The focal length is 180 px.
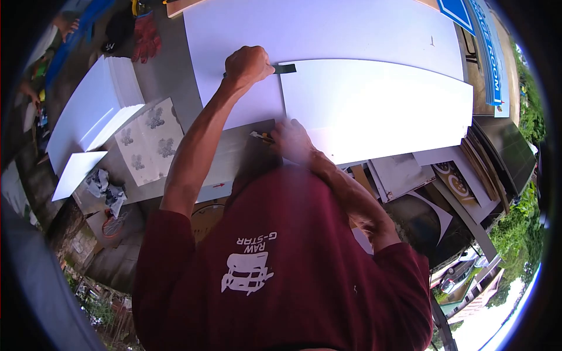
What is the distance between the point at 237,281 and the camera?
0.185m

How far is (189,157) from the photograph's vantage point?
276mm

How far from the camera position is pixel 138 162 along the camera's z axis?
21.12 inches

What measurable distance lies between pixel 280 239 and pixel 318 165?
23.8 centimetres

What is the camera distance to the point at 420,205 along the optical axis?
3.351ft

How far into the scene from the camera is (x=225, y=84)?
280 mm

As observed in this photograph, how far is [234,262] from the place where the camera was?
21.0 centimetres

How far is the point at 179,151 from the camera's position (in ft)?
0.913

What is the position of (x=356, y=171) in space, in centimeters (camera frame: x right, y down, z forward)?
(62.3, -7.4, 131.5)

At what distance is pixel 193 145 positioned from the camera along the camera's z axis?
276mm

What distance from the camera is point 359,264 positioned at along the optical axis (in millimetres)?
214

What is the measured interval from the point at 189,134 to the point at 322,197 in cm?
26.4

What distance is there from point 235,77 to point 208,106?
0.071 meters

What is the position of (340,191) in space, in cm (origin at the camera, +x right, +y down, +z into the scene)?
(14.2, 2.3, 38.5)

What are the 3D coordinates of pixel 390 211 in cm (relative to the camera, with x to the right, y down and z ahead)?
(80.9, 21.5, 108.4)

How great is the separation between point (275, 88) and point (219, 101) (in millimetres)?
218
